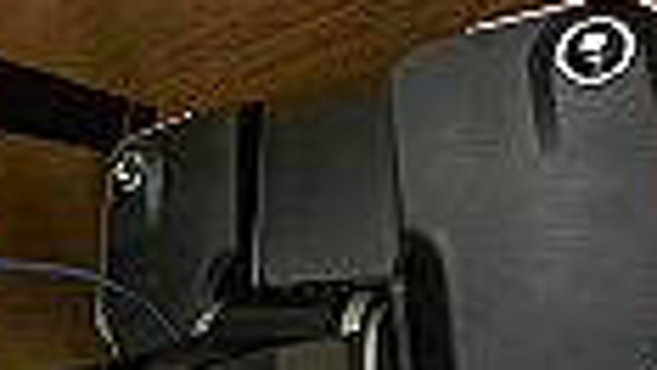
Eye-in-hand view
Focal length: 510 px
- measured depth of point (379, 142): 56.0 centimeters
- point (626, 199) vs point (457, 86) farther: Point (457, 86)
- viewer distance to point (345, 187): 56.4 centimeters
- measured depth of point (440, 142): 48.5 centimeters
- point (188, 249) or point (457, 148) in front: Point (457, 148)
